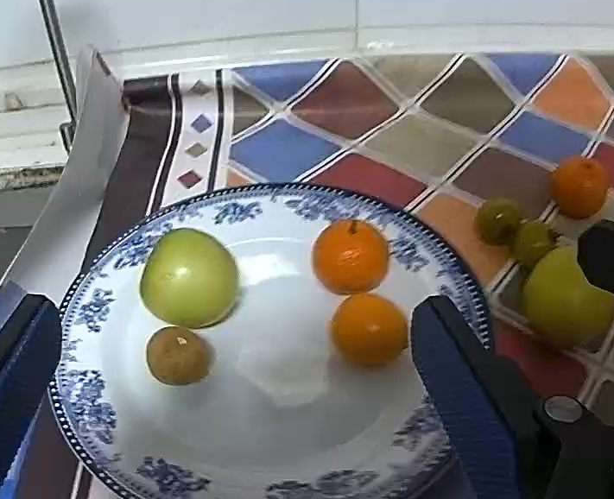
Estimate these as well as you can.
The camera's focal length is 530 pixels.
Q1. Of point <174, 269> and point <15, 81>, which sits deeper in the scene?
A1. My answer is point <15, 81>.

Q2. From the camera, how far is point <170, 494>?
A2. Around 19.4 centimetres.

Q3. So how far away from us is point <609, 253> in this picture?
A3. Roughly 12.7 centimetres from the viewpoint.

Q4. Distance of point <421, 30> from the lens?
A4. I'd say 42.7 centimetres.

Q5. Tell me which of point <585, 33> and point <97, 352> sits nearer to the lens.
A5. Point <97, 352> is the nearer one.

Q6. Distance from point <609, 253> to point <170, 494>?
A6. I'd say 17.7 centimetres.

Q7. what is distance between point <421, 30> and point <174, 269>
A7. Somewhere around 31.7 centimetres.

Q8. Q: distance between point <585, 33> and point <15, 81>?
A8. Roughly 54.1 centimetres.

